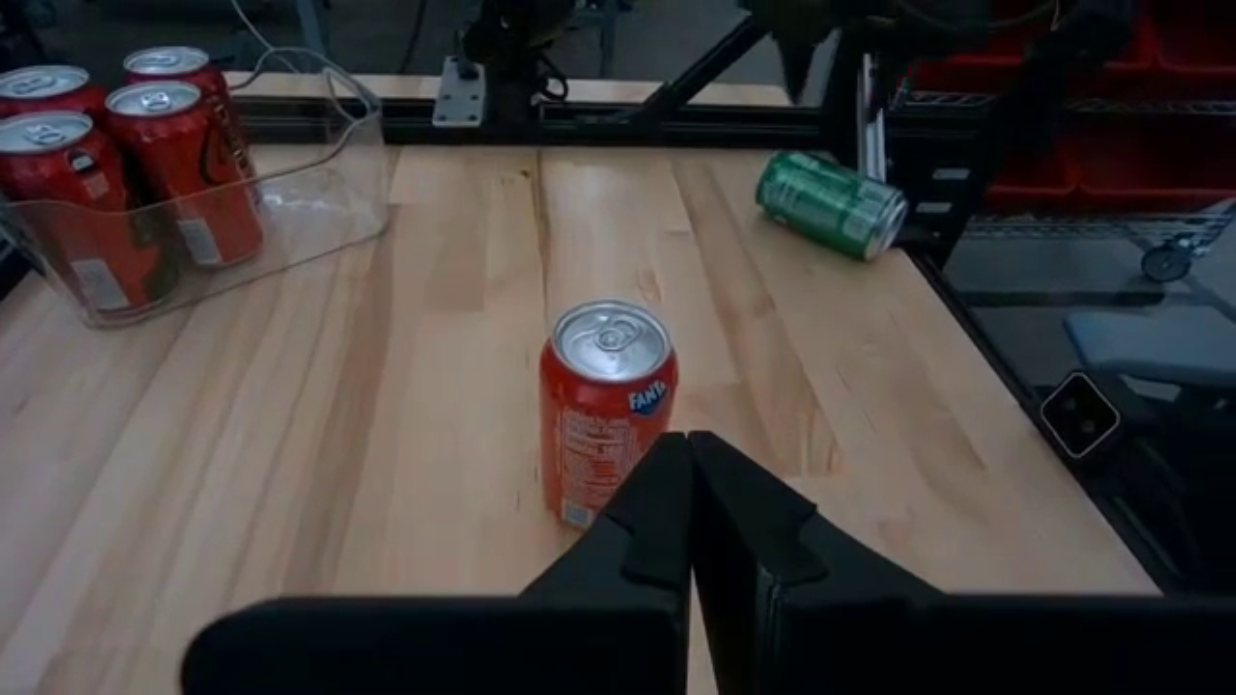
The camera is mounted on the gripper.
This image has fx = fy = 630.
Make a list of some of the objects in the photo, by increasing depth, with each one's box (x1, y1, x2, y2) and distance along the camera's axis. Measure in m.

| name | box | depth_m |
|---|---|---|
| red Coca-Cola can | [541, 301, 678, 527] | 0.263 |
| red Coca-Cola can | [0, 112, 178, 317] | 0.406 |
| red Coca-Cola can | [0, 66, 106, 124] | 0.410 |
| red Coca-Cola can | [106, 81, 263, 268] | 0.416 |
| red Coca-Cola can | [124, 46, 255, 178] | 0.457 |
| clear plastic bin | [4, 48, 390, 328] | 0.480 |
| green soda can | [755, 153, 908, 261] | 0.543 |
| red plastic bin | [985, 147, 1080, 214] | 1.810 |
| red plastic bin | [1066, 116, 1236, 212] | 1.875 |
| metal wire shelf | [966, 210, 1236, 247] | 2.000 |

